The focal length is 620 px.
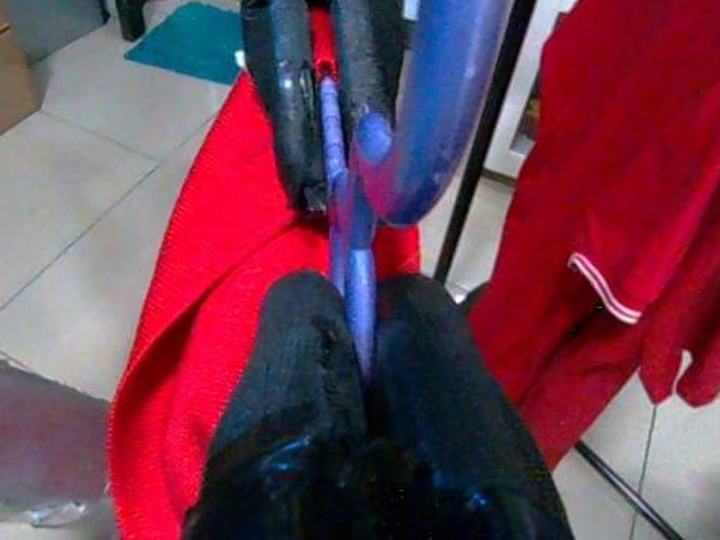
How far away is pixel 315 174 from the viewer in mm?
123

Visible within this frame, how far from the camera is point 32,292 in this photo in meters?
1.059

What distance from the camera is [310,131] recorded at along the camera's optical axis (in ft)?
0.421

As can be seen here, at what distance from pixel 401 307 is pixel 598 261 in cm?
49.6

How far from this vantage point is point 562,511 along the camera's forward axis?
63 millimetres

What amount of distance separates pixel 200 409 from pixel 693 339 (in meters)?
0.460

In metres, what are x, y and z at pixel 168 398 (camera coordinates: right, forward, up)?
(-0.040, 0.122, -0.027)

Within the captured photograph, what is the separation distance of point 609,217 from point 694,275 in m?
0.095

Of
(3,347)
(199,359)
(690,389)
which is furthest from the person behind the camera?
(3,347)

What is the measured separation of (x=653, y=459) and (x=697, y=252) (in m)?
0.680

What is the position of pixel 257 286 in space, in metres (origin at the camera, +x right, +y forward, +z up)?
(-0.023, 0.128, -0.003)

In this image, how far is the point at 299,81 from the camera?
0.434 ft

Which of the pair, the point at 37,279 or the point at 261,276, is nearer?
the point at 261,276

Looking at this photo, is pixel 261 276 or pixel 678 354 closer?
pixel 261 276

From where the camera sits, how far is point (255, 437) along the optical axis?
0.061 m

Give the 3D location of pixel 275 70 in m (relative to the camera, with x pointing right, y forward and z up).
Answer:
(-0.019, 0.134, 0.045)

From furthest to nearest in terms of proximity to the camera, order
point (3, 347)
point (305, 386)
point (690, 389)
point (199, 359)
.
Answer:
point (3, 347), point (690, 389), point (199, 359), point (305, 386)

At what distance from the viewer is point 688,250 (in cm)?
45.5

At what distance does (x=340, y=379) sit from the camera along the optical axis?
6.7 centimetres

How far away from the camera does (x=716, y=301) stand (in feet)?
1.491

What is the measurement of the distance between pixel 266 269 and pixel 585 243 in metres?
0.478

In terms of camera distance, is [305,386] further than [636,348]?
No
